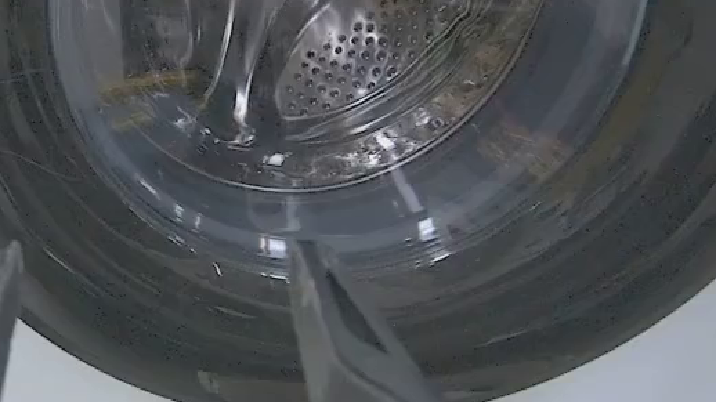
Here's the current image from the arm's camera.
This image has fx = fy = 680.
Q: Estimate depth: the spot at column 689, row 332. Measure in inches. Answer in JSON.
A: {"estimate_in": 20.0}
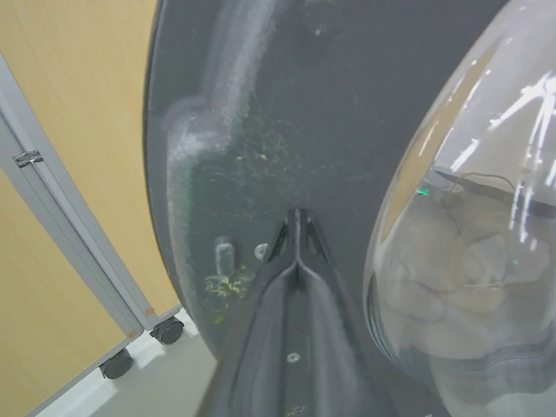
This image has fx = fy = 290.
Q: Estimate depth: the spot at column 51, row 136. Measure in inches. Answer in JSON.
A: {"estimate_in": 18.7}
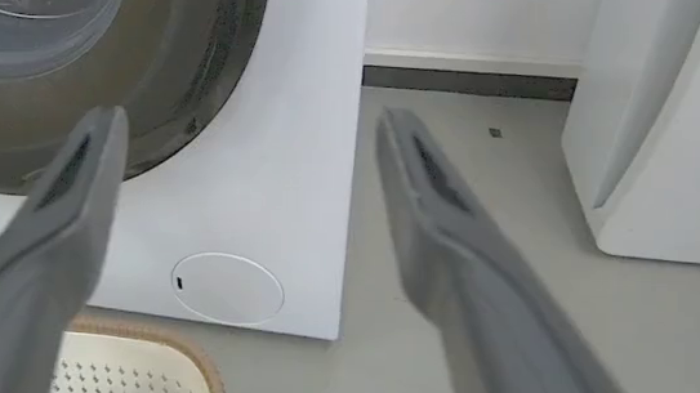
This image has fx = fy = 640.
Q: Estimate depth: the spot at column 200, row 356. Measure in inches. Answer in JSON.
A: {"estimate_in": 20.0}
